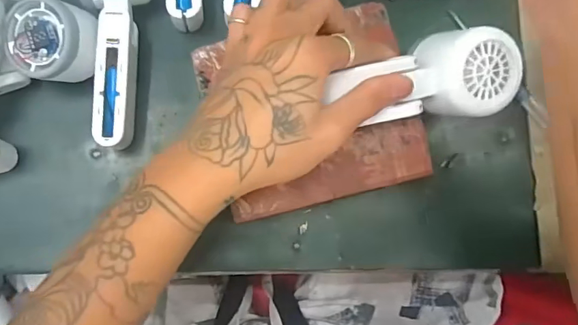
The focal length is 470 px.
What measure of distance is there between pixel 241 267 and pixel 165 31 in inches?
7.87

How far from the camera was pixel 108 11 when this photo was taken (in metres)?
0.324

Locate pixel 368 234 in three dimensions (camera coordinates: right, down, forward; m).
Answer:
(0.058, 0.054, 0.374)

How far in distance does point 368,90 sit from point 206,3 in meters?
0.163

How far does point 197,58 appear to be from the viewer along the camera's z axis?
1.092 ft

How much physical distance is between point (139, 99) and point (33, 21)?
9.5cm

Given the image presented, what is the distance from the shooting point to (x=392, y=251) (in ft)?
1.234

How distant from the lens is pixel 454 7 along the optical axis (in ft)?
1.326

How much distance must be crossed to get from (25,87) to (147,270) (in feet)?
0.652

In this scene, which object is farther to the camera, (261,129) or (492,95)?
(492,95)

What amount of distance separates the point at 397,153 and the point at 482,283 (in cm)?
27.9

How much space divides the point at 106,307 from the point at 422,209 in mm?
245

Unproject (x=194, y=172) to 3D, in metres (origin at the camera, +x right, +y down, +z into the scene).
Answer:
(-0.053, 0.005, 0.259)

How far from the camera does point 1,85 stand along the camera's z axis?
1.091 feet

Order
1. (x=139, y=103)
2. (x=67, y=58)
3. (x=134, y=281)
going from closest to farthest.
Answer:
(x=134, y=281)
(x=67, y=58)
(x=139, y=103)

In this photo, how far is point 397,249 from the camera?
378mm

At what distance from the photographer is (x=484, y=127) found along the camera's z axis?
40.1 cm

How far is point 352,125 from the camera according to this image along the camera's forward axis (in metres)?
0.290

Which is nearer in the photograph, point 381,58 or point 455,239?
point 381,58

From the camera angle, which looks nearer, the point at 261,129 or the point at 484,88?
the point at 261,129

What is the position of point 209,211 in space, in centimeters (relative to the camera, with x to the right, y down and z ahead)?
(-4.6, 2.8, 26.3)

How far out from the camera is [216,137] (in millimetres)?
263

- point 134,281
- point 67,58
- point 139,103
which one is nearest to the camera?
point 134,281
